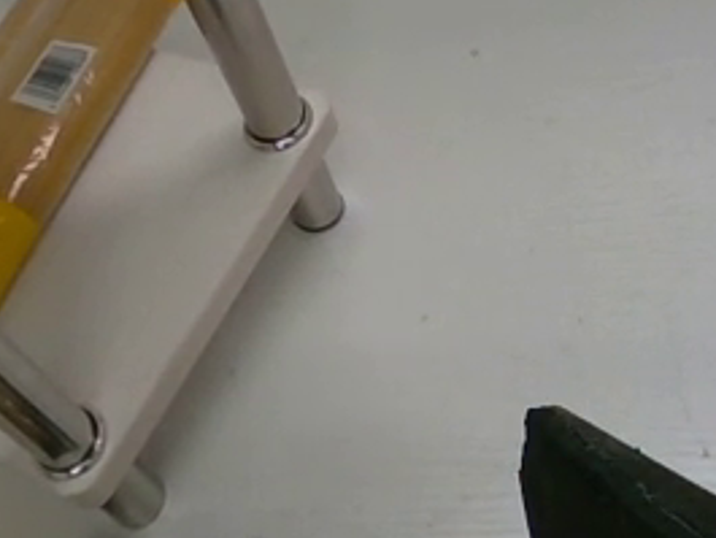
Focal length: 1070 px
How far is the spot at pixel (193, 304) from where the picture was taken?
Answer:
It's roughly 405 mm from the lens.
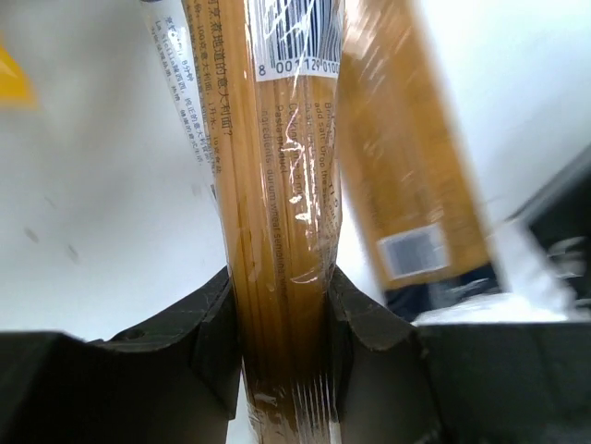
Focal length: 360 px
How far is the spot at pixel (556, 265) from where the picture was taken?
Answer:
It's roughly 265 mm from the lens.
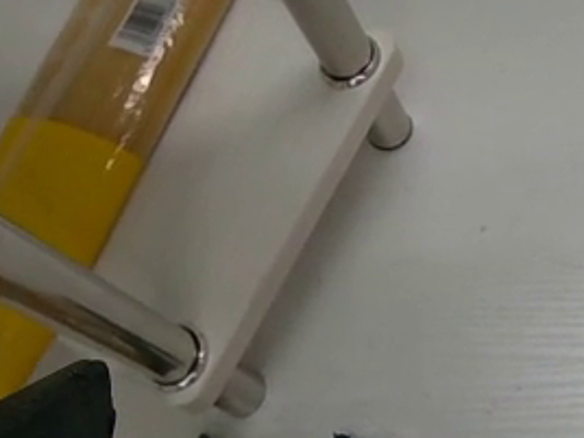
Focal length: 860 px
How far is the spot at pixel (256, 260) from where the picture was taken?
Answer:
It's roughly 378 mm from the lens.
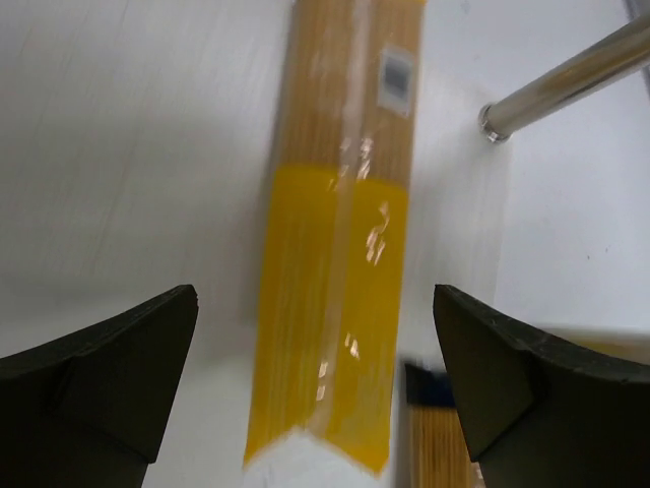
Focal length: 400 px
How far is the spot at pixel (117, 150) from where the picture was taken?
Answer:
It's roughly 203 mm from the lens.
